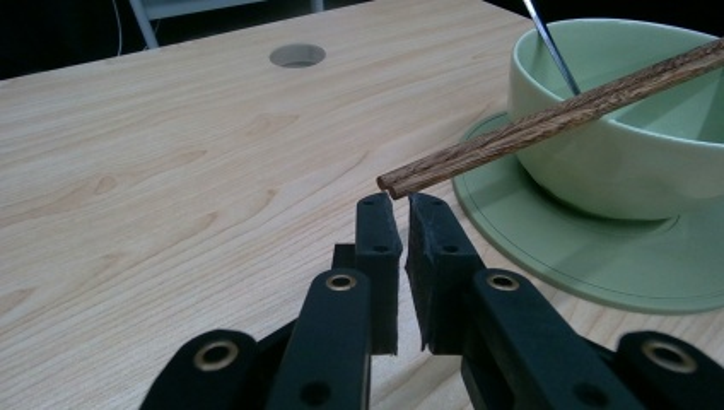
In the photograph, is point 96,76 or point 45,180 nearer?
point 45,180

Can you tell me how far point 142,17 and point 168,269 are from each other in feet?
5.208

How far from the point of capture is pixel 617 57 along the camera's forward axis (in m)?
0.213

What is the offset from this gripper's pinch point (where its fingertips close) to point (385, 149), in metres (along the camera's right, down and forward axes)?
(0.005, -0.043, 0.124)

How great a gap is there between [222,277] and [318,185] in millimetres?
74

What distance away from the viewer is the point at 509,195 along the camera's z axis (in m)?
0.202

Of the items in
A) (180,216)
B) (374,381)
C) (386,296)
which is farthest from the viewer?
(180,216)

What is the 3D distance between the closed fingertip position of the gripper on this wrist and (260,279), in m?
0.085

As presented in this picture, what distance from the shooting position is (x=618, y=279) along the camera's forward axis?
0.546 feet

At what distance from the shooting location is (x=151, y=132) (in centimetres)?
25.0

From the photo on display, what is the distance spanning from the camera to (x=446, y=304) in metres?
0.078

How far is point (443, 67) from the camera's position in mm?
317

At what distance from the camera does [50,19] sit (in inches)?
55.75

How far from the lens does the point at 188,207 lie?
0.202m

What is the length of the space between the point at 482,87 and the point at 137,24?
5.585 feet

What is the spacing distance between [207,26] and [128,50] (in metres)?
0.363

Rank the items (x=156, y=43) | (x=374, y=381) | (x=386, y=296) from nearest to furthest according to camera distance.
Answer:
(x=386, y=296), (x=374, y=381), (x=156, y=43)

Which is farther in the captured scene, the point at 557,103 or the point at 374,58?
the point at 374,58

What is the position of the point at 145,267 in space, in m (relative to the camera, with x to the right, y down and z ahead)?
(-0.103, 0.029, 0.175)

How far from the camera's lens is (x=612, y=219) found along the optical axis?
0.190 m

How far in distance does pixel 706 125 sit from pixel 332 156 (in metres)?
0.203

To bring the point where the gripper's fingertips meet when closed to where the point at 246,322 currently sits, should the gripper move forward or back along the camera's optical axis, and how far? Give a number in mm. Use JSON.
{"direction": "forward", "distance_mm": 42}

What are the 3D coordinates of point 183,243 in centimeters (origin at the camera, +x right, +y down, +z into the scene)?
(-8.9, 1.9, 18.4)

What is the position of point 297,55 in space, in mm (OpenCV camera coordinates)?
(-58, -135, 332)

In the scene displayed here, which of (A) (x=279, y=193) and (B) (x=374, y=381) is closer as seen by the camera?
(B) (x=374, y=381)

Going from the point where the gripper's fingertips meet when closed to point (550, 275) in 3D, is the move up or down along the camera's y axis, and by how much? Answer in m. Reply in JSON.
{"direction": "down", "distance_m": 0.025}

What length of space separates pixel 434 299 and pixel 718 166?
12.9 cm
